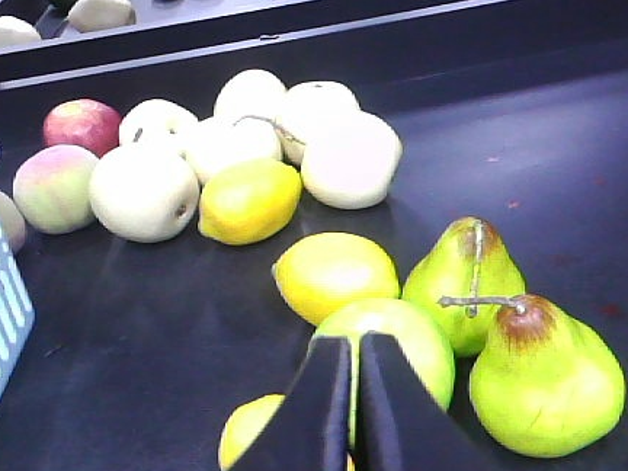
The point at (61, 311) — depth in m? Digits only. 0.565
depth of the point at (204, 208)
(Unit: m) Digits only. 0.572
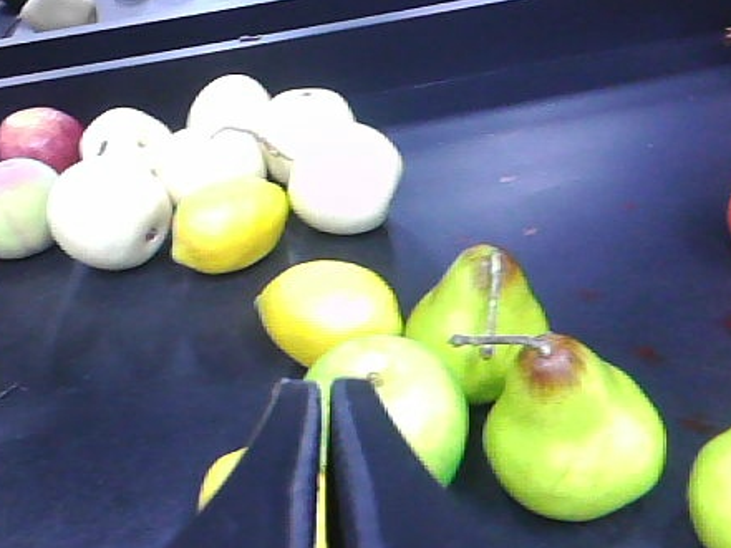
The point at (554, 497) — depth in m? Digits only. 0.367
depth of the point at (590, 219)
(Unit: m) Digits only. 0.591
